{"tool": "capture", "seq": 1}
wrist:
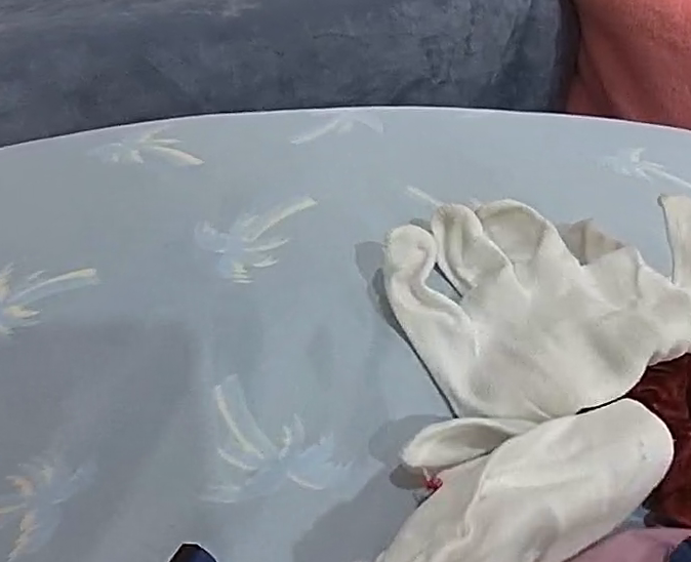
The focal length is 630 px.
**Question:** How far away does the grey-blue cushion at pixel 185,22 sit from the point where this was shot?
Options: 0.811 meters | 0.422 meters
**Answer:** 0.422 meters

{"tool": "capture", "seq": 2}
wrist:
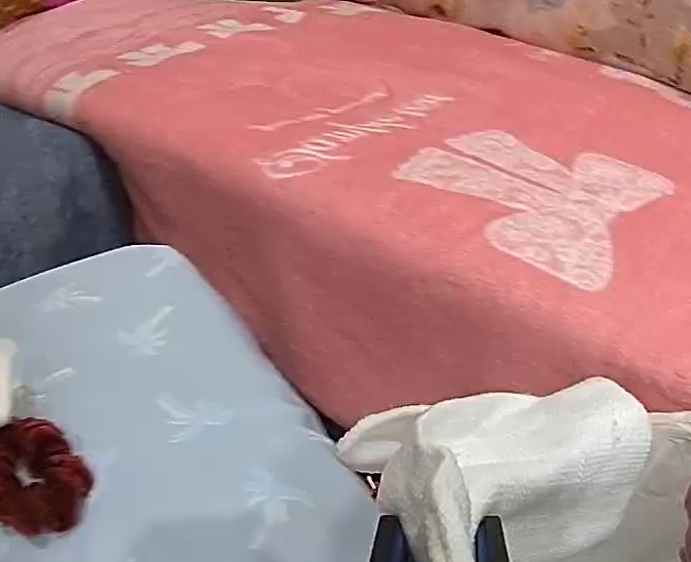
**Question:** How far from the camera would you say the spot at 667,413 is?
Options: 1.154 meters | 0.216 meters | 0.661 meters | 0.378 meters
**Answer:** 0.378 meters

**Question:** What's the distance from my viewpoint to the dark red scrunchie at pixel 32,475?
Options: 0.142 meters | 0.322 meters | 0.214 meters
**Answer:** 0.322 meters

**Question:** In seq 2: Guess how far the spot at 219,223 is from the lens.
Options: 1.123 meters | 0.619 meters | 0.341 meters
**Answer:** 0.619 meters

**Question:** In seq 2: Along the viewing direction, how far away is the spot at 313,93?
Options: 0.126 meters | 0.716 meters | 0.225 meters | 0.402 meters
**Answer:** 0.716 meters

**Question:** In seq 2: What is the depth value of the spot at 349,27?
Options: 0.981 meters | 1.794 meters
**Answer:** 0.981 meters

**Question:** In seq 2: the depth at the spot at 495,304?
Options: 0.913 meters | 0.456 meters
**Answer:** 0.456 meters

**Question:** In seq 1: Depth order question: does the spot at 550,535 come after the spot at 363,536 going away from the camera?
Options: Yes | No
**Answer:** No

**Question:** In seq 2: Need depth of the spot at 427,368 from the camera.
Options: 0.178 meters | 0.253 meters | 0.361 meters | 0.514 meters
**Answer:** 0.514 meters

